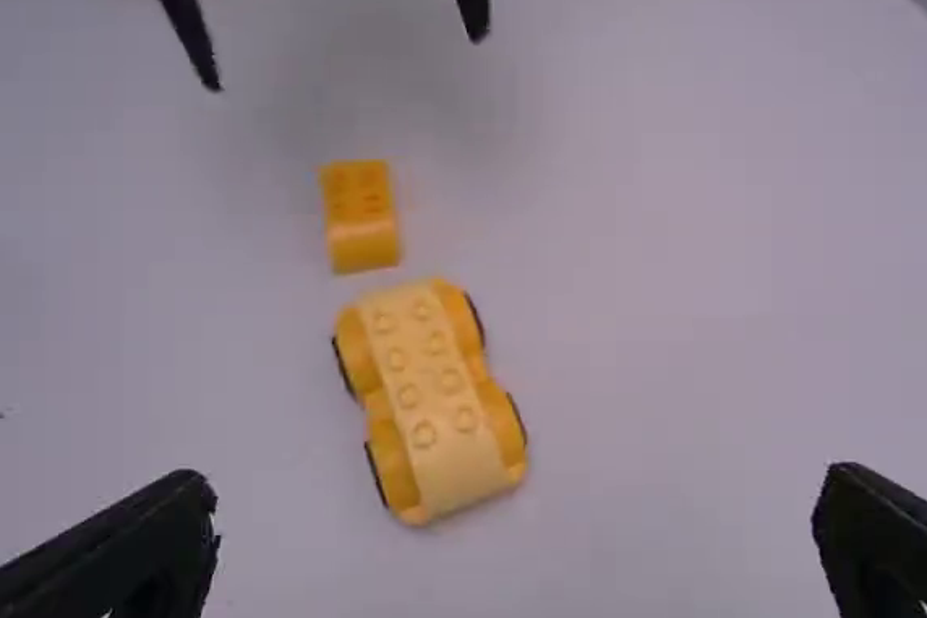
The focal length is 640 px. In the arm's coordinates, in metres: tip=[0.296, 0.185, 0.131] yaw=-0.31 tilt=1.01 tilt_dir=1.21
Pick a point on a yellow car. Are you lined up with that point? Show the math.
Yellow car: at (444, 448)
Going straight down, the gripper lands at: (483, 599)
Error right in the picture: about -0.017 m
Error up in the picture: about 0.046 m
Picture right, in the arm's axes = (cos(yaw), sin(yaw)) = (cos(-0.31), sin(-0.31)) = (0.952, -0.305)
Picture up, in the arm's axes = (-sin(yaw), cos(yaw)) = (0.305, 0.952)
Move = error right * picture right + error up * picture up = -0.017 * (0.952, -0.305) + 0.046 * (0.305, 0.952) = (-0.002, 0.049) m
New position = tip + move = (0.296, 0.185) + (-0.002, 0.049) = (0.294, 0.234) m
Distance to move = sqrt((-0.002)^2 + 0.049^2) = 0.049 m
Lined up (within 0.02 m)? 0.049 >= 0.02, so no
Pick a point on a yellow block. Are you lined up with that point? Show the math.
Yellow block: at (362, 239)
Going straight down, the gripper lands at: (483, 599)
Error right in the picture: about -0.061 m
Error up in the picture: about 0.147 m
Picture right, in the arm's axes = (cos(yaw), sin(yaw)) = (cos(-0.31), sin(-0.31)) = (0.952, -0.305)
Picture up, in the arm's axes = (-sin(yaw), cos(yaw)) = (0.305, 0.952)
Move = error right * picture right + error up * picture up = -0.061 * (0.952, -0.305) + 0.147 * (0.305, 0.952) = (-0.013, 0.159) m
New position = tip + move = (0.296, 0.185) + (-0.013, 0.159) = (0.283, 0.344) m
Distance to move = sqrt((-0.013)^2 + 0.159^2) = 0.160 m
Lined up (within 0.02 m)? 0.160 >= 0.02, so no
